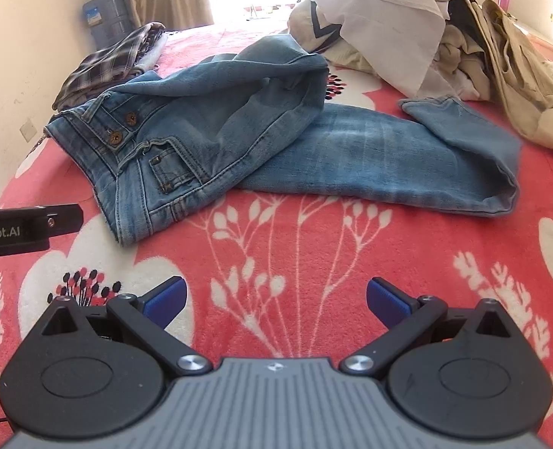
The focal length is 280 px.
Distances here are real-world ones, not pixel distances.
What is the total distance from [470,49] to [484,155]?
338 mm

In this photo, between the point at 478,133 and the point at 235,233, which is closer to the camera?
the point at 235,233

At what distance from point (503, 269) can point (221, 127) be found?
35.1 cm

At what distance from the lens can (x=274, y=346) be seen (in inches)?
7.66

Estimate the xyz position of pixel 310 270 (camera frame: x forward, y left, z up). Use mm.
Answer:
(232, -29, -38)

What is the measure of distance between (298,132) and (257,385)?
28.9 centimetres

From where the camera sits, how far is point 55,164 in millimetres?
370

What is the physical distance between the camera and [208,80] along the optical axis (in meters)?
0.299

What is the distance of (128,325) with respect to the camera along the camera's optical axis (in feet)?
0.230

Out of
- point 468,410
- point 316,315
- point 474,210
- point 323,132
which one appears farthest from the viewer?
point 323,132

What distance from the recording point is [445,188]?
279 mm

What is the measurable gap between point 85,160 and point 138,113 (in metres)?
0.098

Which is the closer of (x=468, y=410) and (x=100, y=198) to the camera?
(x=468, y=410)

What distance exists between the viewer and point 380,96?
1.415 ft

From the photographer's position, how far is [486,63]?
1.337 ft

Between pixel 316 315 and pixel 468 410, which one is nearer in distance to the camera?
pixel 468 410

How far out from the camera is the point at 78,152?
31.3cm

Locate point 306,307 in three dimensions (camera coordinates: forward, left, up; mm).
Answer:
(213, -24, -65)

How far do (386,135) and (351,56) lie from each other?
0.312m

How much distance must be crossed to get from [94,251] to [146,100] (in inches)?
8.23

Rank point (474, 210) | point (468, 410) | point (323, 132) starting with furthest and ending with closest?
point (323, 132) > point (474, 210) > point (468, 410)

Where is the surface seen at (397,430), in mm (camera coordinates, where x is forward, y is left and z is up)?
(38, -23, -38)

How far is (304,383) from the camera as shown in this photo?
5.4 cm
